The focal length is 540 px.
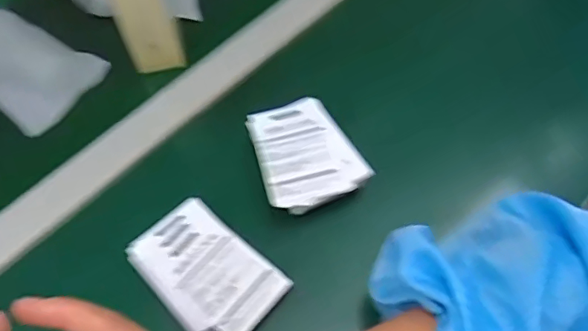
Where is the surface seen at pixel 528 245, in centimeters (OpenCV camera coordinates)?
(13.6, 4.7, 31.0)

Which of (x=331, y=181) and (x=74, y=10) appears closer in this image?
(x=331, y=181)

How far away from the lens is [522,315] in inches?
10.85

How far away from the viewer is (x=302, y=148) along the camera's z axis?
42.3cm

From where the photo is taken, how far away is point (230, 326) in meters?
0.363

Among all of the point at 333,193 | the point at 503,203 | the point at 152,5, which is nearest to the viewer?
the point at 503,203

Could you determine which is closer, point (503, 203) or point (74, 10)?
point (503, 203)

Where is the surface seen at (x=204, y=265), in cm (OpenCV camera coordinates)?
(-6.4, 7.1, 38.4)

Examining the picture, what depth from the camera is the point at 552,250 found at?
0.997 feet

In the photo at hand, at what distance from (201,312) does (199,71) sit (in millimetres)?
269

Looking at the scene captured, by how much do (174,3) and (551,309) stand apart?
426mm

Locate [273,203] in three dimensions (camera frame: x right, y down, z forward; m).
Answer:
(-0.015, 0.028, 0.397)

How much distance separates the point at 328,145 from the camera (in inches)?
16.53

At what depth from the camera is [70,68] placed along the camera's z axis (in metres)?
0.502

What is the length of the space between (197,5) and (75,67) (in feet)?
0.435

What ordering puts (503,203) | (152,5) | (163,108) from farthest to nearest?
(163,108), (152,5), (503,203)

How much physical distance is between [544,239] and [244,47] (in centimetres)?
35.3

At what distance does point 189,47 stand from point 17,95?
16.5 centimetres

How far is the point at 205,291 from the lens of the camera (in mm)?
375

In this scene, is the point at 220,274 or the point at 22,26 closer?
the point at 220,274

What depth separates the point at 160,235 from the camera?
1.310ft

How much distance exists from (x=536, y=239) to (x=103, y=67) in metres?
0.403

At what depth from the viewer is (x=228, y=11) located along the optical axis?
564mm
